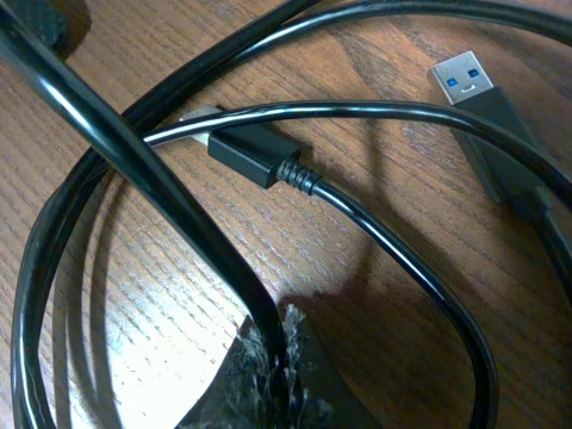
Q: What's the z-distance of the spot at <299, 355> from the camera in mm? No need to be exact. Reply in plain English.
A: The z-distance from the camera to the spot at <299, 355> is 71 millimetres.
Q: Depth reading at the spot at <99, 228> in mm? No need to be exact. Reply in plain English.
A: The camera depth at the spot at <99, 228> is 117 millimetres.
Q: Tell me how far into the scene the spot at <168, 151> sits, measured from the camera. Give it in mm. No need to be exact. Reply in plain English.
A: From the lens, the spot at <168, 151> is about 118 millimetres away.
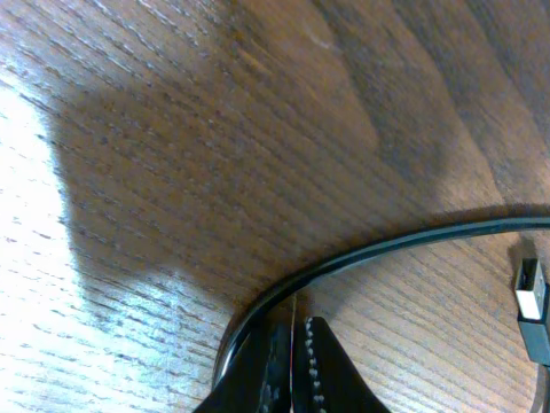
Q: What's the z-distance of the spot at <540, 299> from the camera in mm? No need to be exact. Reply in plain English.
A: The z-distance from the camera to the spot at <540, 299> is 105 millimetres.
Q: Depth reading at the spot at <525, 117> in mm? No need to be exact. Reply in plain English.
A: The camera depth at the spot at <525, 117> is 84 millimetres.
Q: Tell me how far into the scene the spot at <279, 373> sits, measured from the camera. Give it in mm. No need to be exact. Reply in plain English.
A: From the lens, the spot at <279, 373> is about 83 millimetres away.
